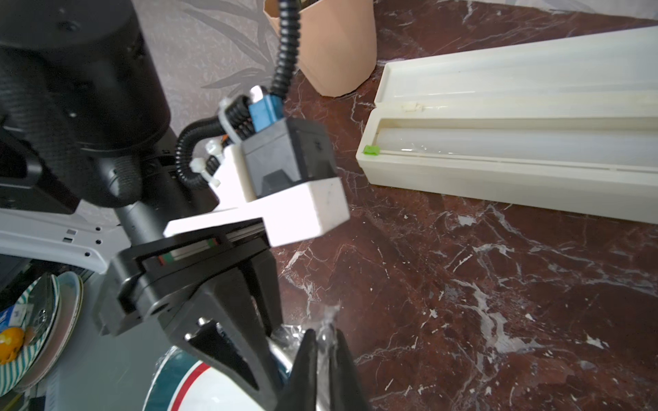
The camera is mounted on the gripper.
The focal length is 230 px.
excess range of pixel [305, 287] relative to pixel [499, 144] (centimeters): 10.6
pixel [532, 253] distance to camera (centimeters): 27.5
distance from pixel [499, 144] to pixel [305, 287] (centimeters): 32.1
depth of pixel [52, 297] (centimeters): 58.1
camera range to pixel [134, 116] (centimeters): 11.6
